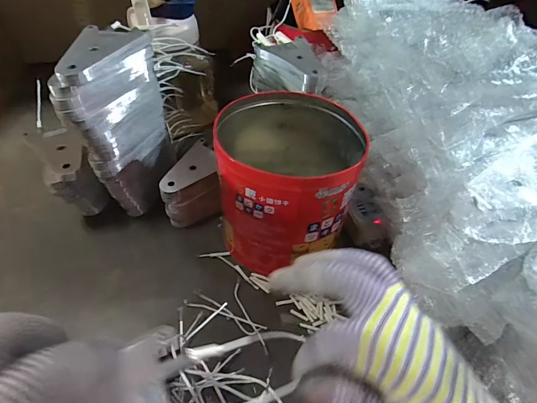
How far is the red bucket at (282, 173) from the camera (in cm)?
39.0
